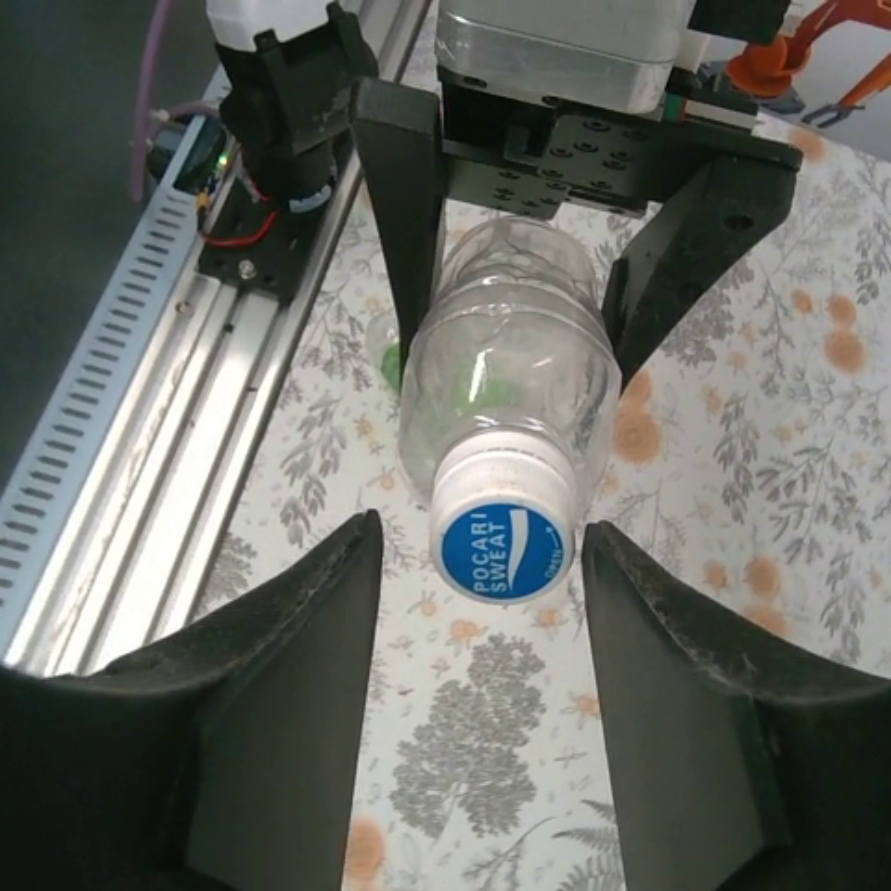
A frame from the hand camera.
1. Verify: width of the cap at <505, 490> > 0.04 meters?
no
